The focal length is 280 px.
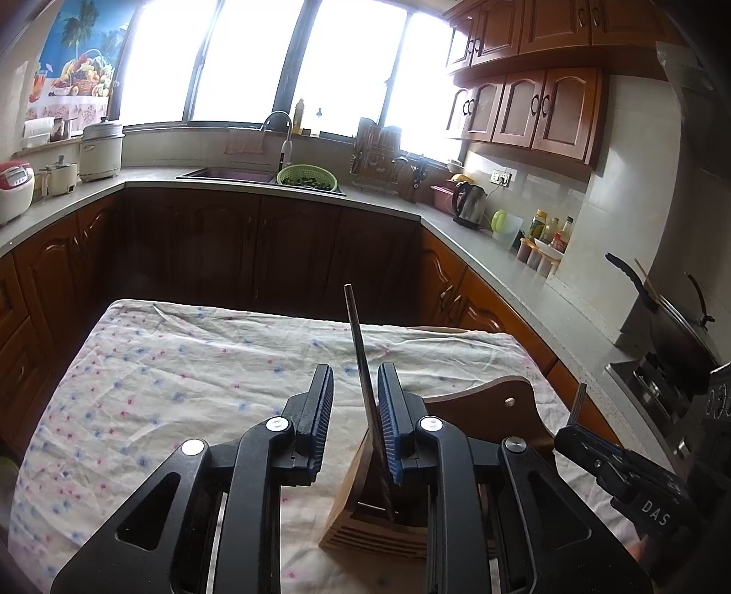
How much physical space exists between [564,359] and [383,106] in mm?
1819

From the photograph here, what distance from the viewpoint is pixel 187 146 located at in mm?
1349

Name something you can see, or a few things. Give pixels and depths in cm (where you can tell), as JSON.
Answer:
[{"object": "wooden utensil holder", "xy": [474, 411], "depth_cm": 14.3}, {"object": "kettle", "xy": [471, 203], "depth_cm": 128.7}, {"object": "stove", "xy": [648, 390]}, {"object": "thin metal utensil handle", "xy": [362, 356]}, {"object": "floral cloth", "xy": [182, 374], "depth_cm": 29.1}]

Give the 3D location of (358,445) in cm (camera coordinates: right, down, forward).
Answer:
(0.7, 15.7, 27.5)

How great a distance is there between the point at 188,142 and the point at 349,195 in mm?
1123

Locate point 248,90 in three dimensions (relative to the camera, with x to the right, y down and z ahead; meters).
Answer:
(-0.684, -1.385, 1.391)

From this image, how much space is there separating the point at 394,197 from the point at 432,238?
0.55m

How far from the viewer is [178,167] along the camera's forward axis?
52.43 inches

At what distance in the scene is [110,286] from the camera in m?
0.96

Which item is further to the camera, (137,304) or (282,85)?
(282,85)

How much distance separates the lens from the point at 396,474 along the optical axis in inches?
2.80

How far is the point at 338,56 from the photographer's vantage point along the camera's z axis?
1354mm

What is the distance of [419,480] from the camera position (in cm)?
6.8

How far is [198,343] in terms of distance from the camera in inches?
13.36

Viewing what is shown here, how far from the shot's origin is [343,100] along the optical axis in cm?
152.4

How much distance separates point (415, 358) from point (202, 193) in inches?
43.54

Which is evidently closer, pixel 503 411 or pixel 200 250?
pixel 503 411

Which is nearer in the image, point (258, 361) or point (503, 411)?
point (503, 411)
